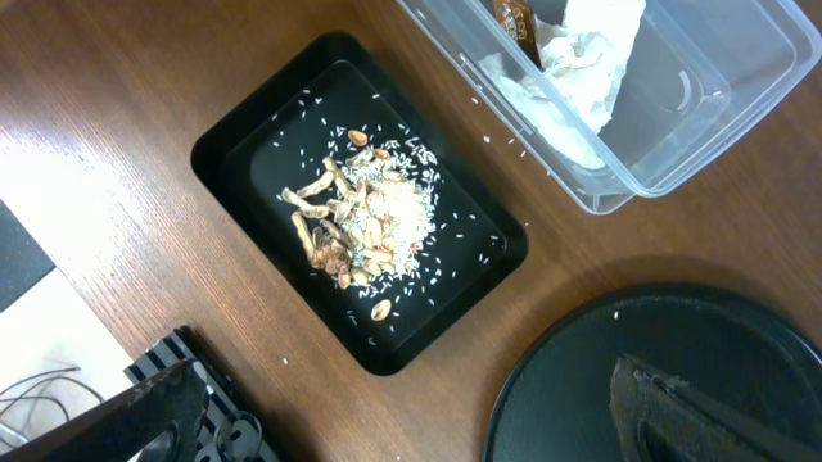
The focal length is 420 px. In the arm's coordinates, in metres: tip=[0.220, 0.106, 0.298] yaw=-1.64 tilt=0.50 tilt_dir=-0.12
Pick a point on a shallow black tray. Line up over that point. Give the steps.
Shallow black tray: at (249, 162)
Going straight down, the gripper lands at: (402, 280)
Error right in the picture ~ -0.150 m
Error up in the picture ~ 0.114 m
Picture right, in the arm's axes = (cos(yaw), sin(yaw)) = (cos(-1.64), sin(-1.64)) = (-0.069, -0.998)
Picture up, in the arm's axes = (-sin(yaw), cos(yaw)) = (0.998, -0.069)
Move = error right * picture right + error up * picture up = -0.150 * (-0.069, -0.998) + 0.114 * (0.998, -0.069) = (0.124, 0.142) m
New position = tip + move = (0.220, 0.106) + (0.124, 0.142) = (0.344, 0.248) m
Distance to move = sqrt(0.124**2 + 0.142**2) = 0.189 m
Lined up before the move (within 0.02 m)? 0.189 >= 0.02, so no
